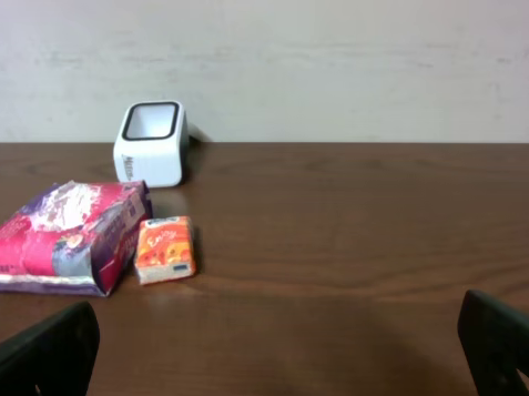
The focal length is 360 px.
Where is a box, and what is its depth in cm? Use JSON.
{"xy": [58, 251], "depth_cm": 29.8}
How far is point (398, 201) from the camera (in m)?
0.44
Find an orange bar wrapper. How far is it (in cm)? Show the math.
Location: (164, 262)
Opposite edges: (136, 253), (192, 247)
Size in pixels = √((192 − 136)² + (253 − 247)²) = 56 px
Actual size ≈ 5.1 cm
Distance from the camera = focal length × actual size / size in pixels = 360 × 5.1 / 56 = 32.8 cm
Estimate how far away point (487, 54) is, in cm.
51.3
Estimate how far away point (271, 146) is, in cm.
59.8
